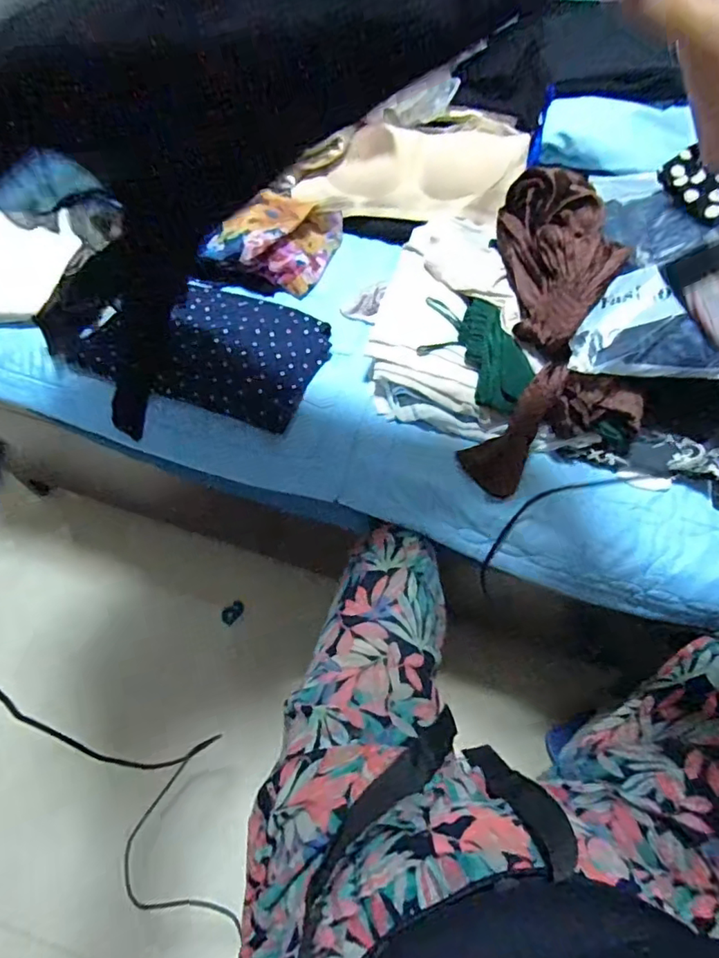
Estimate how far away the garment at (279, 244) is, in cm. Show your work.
Edge pixels: (206, 241), (323, 273)
Real size ≈ 16.7 cm
Apparent size = √((323 − 206)² + (273 − 241)²) = 121 px
Focal length ≈ 540 px
Distance from the camera = focal length × real size / apparent size = 540 × 16.7 / 121 = 74.5 cm
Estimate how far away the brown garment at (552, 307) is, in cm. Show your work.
Edge pixels: (561, 167), (502, 500)
Real size ≈ 38.6 cm
Apparent size = √((561 − 502)² + (500 − 167)²) = 338 px
Distance from the camera = focal length × real size / apparent size = 540 × 38.6 / 338 = 61.7 cm
